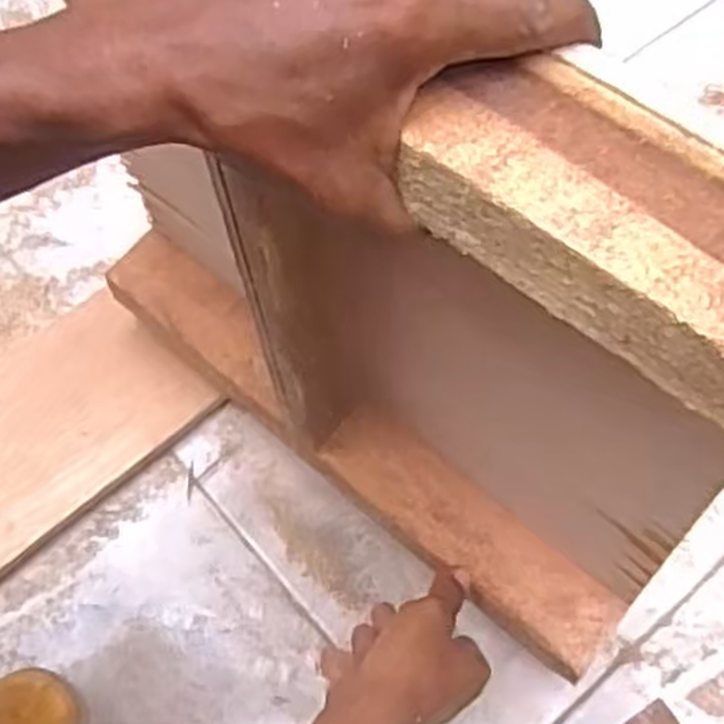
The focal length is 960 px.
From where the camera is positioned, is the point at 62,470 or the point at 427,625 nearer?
the point at 427,625

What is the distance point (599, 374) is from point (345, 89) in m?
0.211

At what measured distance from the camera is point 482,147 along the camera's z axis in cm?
29.3

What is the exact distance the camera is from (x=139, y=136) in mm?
296

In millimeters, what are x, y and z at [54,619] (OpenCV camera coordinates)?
(-220, 185, 687)

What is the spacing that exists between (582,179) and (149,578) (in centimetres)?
51.7

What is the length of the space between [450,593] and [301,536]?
184 mm

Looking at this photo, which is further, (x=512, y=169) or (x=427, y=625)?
(x=427, y=625)

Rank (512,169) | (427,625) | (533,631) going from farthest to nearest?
1. (533,631)
2. (427,625)
3. (512,169)

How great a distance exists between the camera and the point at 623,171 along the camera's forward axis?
11.27 inches

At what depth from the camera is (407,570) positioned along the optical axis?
69.3 cm

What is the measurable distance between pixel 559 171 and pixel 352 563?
1.534 feet

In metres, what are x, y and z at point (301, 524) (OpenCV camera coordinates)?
(-0.045, 0.123, 0.722)

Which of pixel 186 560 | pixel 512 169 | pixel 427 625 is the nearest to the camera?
pixel 512 169

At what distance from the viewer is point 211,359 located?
70.2 cm

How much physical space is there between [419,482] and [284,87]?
1.282 ft

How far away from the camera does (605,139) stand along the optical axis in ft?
0.959

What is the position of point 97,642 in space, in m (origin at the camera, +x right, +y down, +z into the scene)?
(-0.186, 0.199, 0.677)

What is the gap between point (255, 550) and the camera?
28.04 inches

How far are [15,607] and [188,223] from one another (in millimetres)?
303

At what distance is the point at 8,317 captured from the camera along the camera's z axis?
82.2 cm

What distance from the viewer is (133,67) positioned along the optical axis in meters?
0.282
